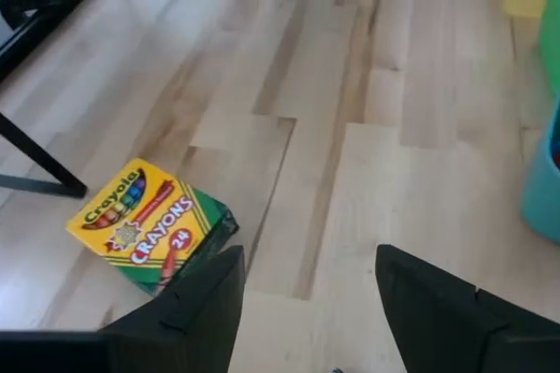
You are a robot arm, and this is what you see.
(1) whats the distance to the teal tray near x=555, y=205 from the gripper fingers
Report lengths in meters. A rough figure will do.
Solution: 0.18 meters
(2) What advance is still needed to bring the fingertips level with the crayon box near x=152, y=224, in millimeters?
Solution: 115 millimeters
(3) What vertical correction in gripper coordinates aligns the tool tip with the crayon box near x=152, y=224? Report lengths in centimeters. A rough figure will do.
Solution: 4 centimeters down
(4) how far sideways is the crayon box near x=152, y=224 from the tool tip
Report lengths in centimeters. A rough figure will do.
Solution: 10 centimeters to the left
